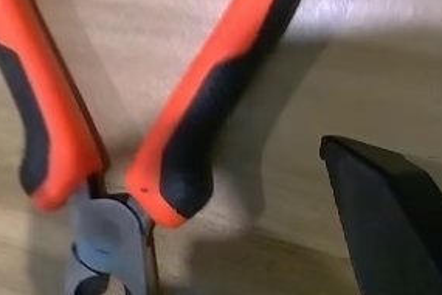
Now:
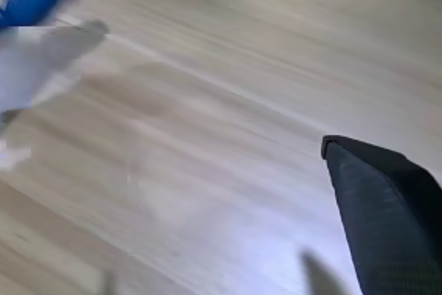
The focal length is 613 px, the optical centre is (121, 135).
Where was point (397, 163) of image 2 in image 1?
on the gripper
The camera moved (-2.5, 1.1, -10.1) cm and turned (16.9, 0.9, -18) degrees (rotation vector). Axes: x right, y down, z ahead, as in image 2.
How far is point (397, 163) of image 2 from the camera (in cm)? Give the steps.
Match in image 1: it moves with the camera, so can't triangulate
Depth by eye: about 10.8 cm
